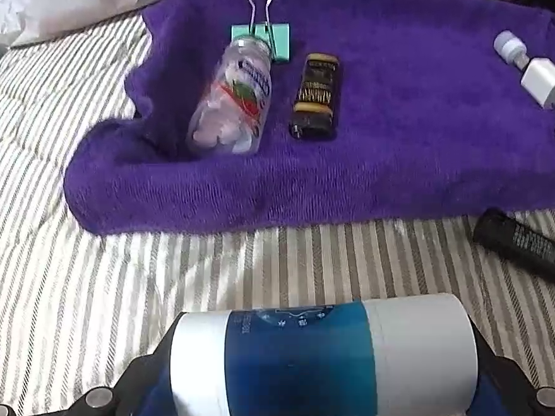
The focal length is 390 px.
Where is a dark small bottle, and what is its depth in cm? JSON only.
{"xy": [316, 89], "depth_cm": 22.6}
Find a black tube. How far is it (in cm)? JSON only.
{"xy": [535, 253], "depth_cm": 17.5}
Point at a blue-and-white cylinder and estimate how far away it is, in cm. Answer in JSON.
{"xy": [324, 363], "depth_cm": 8.6}
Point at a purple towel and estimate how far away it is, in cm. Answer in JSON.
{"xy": [393, 158], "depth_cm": 16.7}
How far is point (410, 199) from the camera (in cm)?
17.9
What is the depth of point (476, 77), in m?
0.267
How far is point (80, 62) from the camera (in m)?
0.266
